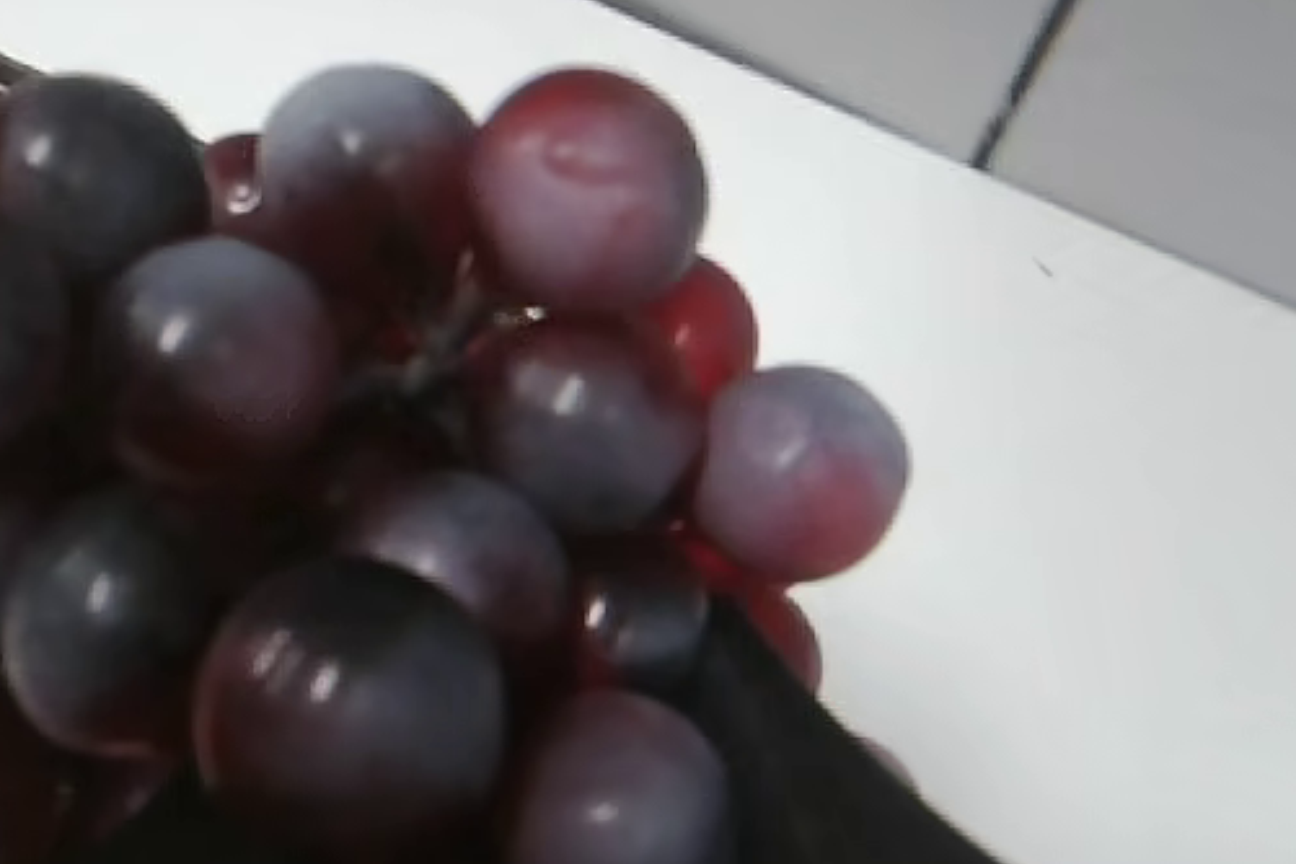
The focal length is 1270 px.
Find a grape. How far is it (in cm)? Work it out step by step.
Pixel: (591, 184)
Edge pixels: (588, 71), (588, 309)
Apparent size = 309 − 71 = 238 px
Real size ≈ 1.9 cm
Depth = focal length × real size / apparent size = 1270 × 1.9 / 238 = 10.1 cm
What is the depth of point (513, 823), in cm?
8.8
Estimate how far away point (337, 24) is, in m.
0.420
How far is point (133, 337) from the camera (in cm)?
9.1
